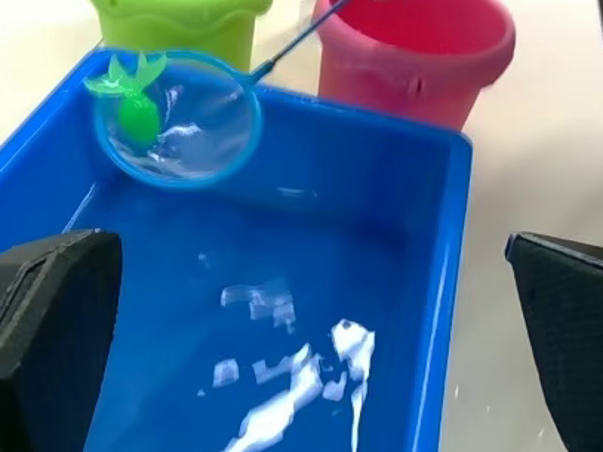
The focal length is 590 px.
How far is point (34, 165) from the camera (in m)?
0.258
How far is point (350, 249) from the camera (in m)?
0.309
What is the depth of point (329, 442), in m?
0.242
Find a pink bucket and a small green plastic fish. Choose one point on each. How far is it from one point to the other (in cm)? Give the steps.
Pink bucket: pixel (414, 55), depth ≈ 28.2 cm
Small green plastic fish: pixel (138, 114), depth ≈ 27.4 cm
Difference across the image ≈ 13.5 cm
Depth difference = 28.2 − 27.4 = 0.8 cm
Distance = √(difference across the image² + depth difference²) = √(13.5² + 0.8²) = 13.5 cm
